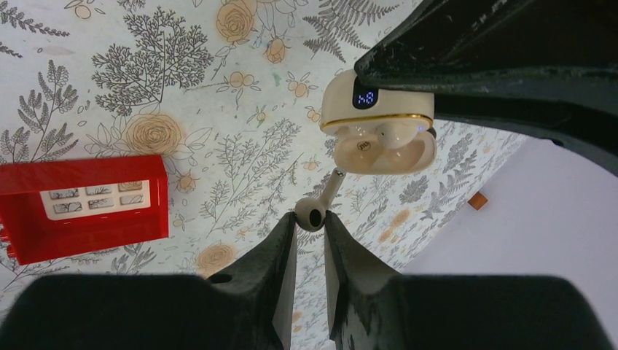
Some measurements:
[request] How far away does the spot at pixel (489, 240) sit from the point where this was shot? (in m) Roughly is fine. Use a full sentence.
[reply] Relative to the camera, the spot at pixel (489, 240) sits at a depth of 0.62 meters.
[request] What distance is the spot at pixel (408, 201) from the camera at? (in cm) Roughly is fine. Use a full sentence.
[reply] The spot at pixel (408, 201) is at a depth of 51 centimeters.
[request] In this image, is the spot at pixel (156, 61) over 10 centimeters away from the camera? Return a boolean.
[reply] True
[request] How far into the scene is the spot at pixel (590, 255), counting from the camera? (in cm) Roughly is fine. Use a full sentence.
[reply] The camera is separated from the spot at pixel (590, 255) by 52 centimeters.
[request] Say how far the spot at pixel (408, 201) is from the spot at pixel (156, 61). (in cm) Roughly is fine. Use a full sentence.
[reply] Measured point to point, the spot at pixel (408, 201) and the spot at pixel (156, 61) are 42 centimeters apart.
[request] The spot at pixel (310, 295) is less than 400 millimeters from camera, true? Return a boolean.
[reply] False
